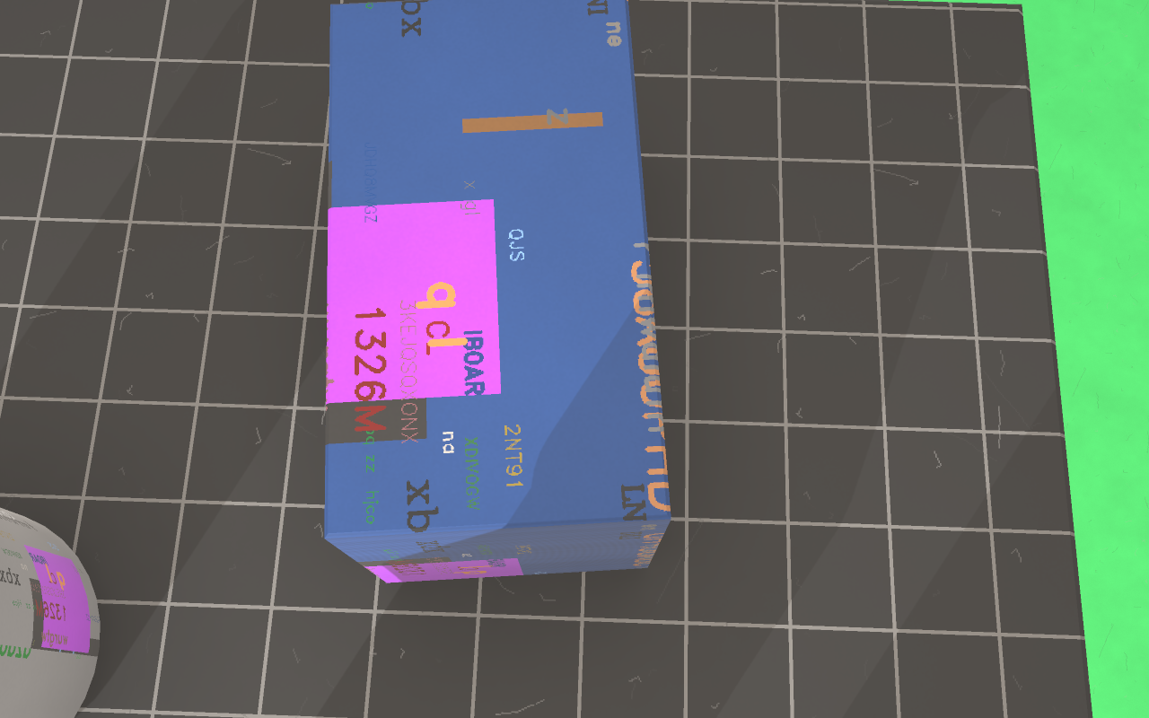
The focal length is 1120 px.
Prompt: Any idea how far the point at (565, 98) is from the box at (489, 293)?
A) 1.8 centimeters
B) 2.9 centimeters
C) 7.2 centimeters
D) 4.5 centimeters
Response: D

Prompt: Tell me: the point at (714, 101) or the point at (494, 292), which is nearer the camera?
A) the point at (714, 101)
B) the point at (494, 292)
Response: B

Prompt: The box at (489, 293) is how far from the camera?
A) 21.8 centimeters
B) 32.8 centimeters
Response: A

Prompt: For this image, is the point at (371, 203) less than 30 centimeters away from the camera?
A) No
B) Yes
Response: B

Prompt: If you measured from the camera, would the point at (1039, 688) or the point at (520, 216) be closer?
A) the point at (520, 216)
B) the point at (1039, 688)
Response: A

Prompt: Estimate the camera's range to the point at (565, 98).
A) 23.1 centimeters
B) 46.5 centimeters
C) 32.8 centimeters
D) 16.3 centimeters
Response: A

